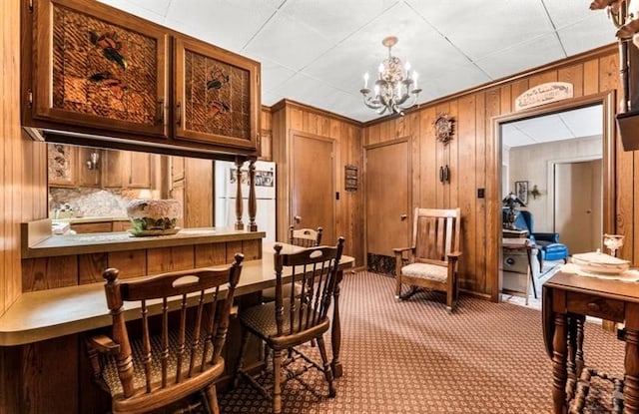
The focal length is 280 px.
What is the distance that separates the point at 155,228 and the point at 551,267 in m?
6.51

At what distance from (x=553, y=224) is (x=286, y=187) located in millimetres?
6250

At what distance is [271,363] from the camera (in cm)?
207

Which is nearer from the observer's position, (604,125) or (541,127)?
(604,125)

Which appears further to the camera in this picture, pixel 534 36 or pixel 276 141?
pixel 276 141

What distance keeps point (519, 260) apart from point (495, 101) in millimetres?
2036

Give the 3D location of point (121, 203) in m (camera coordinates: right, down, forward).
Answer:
(-2.84, -0.06, 4.07)

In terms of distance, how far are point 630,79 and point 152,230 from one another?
2663mm

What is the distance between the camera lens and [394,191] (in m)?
4.53

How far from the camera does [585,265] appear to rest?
1590mm

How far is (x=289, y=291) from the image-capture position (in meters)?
2.11

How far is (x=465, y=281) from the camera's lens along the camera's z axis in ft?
12.1

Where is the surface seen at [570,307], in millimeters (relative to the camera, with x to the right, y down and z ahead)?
(1212, 487, 1370)

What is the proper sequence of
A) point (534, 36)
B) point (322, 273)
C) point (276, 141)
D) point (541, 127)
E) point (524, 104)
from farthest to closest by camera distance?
point (541, 127), point (276, 141), point (524, 104), point (534, 36), point (322, 273)

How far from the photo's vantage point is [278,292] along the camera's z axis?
4.68 ft

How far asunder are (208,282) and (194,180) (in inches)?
123

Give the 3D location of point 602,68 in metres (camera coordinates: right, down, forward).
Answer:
(2.69, -1.32, 2.70)

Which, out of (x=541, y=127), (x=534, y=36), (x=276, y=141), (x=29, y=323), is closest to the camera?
(x=29, y=323)

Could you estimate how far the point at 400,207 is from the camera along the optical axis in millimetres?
4449

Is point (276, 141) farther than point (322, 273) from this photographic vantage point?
Yes

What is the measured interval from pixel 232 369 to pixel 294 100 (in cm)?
340

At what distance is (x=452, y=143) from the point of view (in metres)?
3.82

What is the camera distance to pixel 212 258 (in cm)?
177
